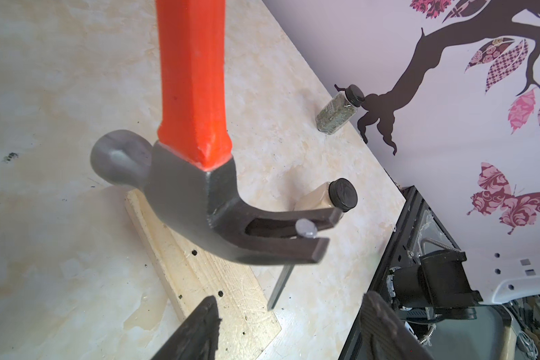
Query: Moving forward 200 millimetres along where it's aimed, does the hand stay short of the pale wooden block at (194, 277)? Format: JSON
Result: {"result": false}
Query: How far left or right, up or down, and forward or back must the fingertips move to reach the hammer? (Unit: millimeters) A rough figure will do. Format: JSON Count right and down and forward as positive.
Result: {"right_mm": -36, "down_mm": -55, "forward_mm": 9}
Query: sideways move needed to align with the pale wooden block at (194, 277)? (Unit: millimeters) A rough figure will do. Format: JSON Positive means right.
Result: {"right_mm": -94}
